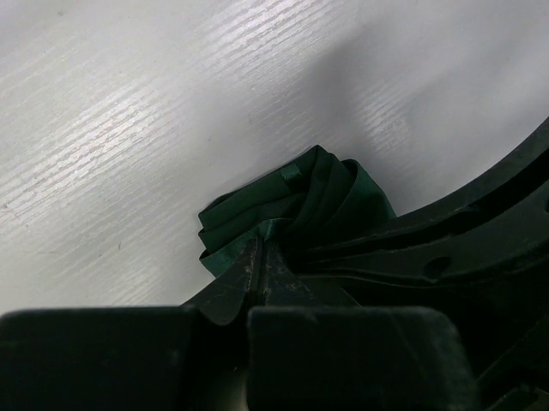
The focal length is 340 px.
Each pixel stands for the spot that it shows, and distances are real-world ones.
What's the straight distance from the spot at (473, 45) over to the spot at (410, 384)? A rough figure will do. approx. 19 cm
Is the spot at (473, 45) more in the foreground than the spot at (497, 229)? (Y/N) N
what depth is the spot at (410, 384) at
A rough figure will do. approx. 3 cm
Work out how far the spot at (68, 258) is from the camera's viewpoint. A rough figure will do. approx. 16 cm
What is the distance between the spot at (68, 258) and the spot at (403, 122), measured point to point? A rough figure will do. approx. 18 cm
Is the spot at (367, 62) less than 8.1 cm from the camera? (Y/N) N
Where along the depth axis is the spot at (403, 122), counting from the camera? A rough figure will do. approx. 17 cm
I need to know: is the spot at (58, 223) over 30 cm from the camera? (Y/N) N
